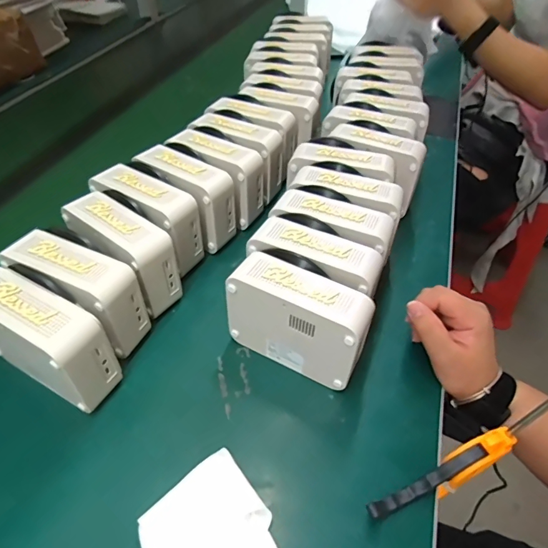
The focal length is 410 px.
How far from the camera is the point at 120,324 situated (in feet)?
1.223

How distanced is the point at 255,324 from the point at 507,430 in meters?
0.226

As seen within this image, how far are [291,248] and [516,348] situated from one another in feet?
4.195

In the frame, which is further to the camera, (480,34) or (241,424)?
(480,34)

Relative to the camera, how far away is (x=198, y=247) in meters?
0.474

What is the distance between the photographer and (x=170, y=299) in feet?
1.432

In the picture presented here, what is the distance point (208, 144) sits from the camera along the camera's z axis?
500mm

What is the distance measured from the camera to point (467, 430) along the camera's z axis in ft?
1.381

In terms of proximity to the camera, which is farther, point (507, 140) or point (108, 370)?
point (507, 140)

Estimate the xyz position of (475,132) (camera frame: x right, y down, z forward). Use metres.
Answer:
(0.471, -0.331, 0.957)

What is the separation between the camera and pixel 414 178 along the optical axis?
51.0 cm

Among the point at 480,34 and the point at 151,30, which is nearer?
the point at 480,34

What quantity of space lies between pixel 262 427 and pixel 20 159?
81.8 cm

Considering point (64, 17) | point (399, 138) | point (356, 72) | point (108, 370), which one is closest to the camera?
point (108, 370)

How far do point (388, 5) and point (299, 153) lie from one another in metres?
0.458

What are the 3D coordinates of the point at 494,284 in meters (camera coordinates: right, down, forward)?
(0.664, 0.033, 1.234)

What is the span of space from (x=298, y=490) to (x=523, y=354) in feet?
4.230

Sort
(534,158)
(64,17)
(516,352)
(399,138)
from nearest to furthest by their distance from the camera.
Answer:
(399,138)
(534,158)
(64,17)
(516,352)

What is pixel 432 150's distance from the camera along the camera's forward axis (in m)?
0.670

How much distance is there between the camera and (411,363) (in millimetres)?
405

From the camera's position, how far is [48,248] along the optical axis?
37.2 cm

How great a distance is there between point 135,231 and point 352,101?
380 mm

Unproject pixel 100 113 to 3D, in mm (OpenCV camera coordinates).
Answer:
(-498, -460, 1175)
